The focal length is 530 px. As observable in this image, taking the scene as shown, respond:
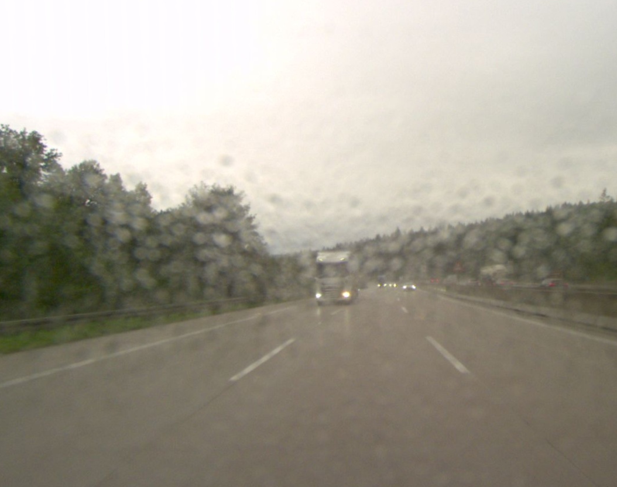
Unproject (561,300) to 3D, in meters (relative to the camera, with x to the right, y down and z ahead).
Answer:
(9.16, 2.05, 18.23)

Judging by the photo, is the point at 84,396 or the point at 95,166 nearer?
the point at 84,396

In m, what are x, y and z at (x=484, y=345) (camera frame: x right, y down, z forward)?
(4.36, 2.50, 12.52)

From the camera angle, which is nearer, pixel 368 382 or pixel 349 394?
pixel 349 394

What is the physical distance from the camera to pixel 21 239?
25488mm

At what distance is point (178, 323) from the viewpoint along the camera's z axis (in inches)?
975

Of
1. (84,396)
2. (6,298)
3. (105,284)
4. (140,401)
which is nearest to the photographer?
(140,401)

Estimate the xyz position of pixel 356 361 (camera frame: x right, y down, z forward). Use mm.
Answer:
(1044, 2487, 11019)

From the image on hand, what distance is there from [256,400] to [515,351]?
6.43 metres

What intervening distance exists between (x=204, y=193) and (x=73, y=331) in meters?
27.8

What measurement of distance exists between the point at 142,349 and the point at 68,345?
3083 millimetres

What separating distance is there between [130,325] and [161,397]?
47.3ft

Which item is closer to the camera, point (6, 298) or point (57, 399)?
point (57, 399)

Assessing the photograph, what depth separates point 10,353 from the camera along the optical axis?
564 inches

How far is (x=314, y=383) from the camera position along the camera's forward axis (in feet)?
28.8

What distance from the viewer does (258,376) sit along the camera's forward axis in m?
9.47

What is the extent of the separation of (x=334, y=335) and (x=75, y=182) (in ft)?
214

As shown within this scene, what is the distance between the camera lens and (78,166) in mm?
73471

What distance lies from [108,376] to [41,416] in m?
3.25

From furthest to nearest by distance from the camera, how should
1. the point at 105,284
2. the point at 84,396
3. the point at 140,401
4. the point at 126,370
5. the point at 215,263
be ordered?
the point at 215,263 > the point at 105,284 > the point at 126,370 > the point at 84,396 > the point at 140,401

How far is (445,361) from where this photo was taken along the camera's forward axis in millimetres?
10286

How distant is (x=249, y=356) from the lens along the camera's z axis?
40.6 ft

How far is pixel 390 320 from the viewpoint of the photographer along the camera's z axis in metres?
21.2
